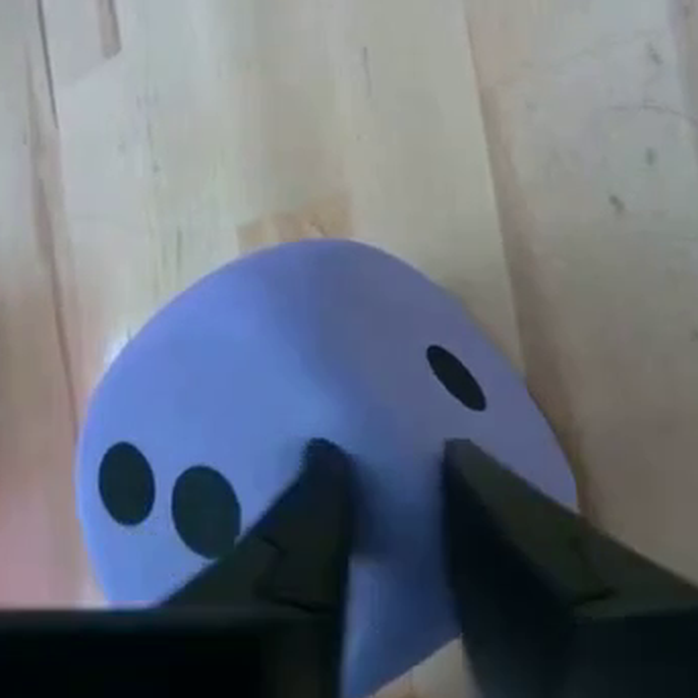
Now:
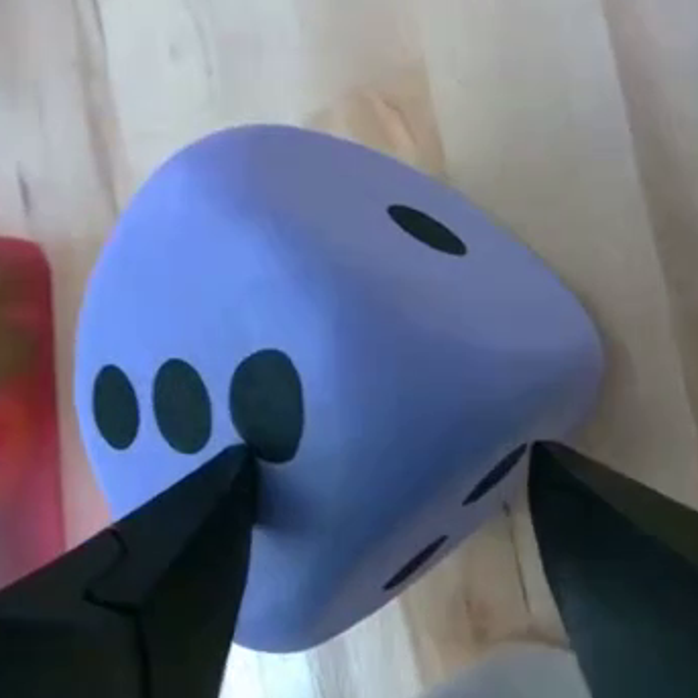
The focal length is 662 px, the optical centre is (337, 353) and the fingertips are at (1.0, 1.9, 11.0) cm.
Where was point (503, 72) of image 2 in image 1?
[411, 217]
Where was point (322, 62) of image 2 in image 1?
[259, 181]
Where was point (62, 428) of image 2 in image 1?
out of view
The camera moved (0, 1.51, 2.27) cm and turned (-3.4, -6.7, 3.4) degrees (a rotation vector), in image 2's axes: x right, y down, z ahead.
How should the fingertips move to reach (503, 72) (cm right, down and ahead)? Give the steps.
Match in image 1: (411, 217)
Lens distortion: small
Corrected for the turn = (411, 217) rotated by (3.4, 6.7, -3.4) degrees = (483, 166)
Parallax in y = 166 - 72 = 94 px
Pixels from centre = 166 - 353 = -187 px
Depth = (focal length * move down - pixels from centre * move ahead) / parallax = (662 * 1.51 - (-187) * 2.27) / 94 = (999.62 - (-424.49)) / 94 = 1424.11 / 94 = 15.2 cm
Right of the camera = (x - centre x) * depth / focal length = (503 - 337) * 15.2 / 662 = 3.8 cm
Down from the camera = (y - centre y) * depth / focal length = (72 - 353) * 15.2 / 662 = -6.5 cm
Offset = (right, down, depth) - fingertips = (3.8, -6.5, 15.2) - (1.0, 1.9, 11.0) = (2.8, -8.4, 4.2) cm
If I closed now, would that point be between the fingertips? no
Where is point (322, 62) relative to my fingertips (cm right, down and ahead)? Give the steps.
Match in image 1: (259, 181)
Lens distortion: small
Corrected for the turn = (259, 181) rotated by (3.4, 6.7, -3.4) degrees = (325, 143)
Parallax in y = 143 - 62 = 81 px
Pixels from centre = 143 - 353 = -210 px
Depth = (focal length * move down - pixels from centre * move ahead) / parallax = (662 * 1.51 - (-210) * 2.27) / 81 = (999.62 - (-476.7)) / 81 = 1476.32 / 81 = 18.2 cm
Right of the camera = (x - centre x) * depth / focal length = (322 - 337) * 18.2 / 662 = -0.4 cm
Down from the camera = (y - centre y) * depth / focal length = (62 - 353) * 18.2 / 662 = -8.0 cm
Offset = (right, down, depth) - fingertips = (-0.4, -8.0, 18.2) - (1.0, 1.9, 11.0) = (-1.4, -9.9, 7.2) cm
If I closed now, would that point be between the fingertips? no
